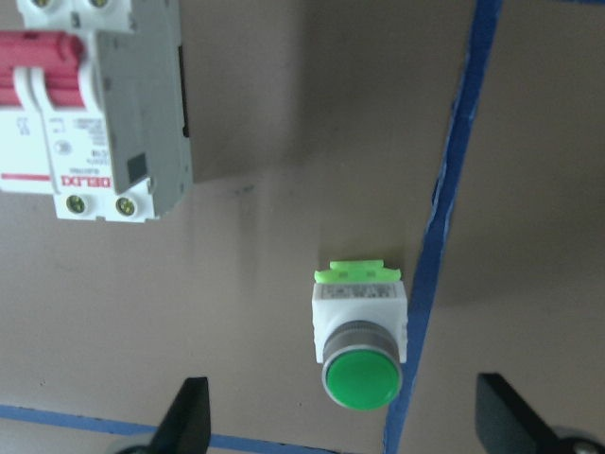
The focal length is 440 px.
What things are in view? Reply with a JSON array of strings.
["circuit breaker", "green push button", "blue tape", "table surface", "gripper fingers"]
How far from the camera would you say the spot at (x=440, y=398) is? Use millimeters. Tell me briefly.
224 mm, roughly.
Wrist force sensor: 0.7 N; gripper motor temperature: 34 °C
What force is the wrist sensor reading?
0.7 N
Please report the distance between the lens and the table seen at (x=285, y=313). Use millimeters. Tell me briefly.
I'd estimate 212 mm.
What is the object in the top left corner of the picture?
A circuit breaker
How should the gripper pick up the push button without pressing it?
Grip the sides of its body
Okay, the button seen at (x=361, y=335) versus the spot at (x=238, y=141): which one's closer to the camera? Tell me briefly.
Going with the button seen at (x=361, y=335).
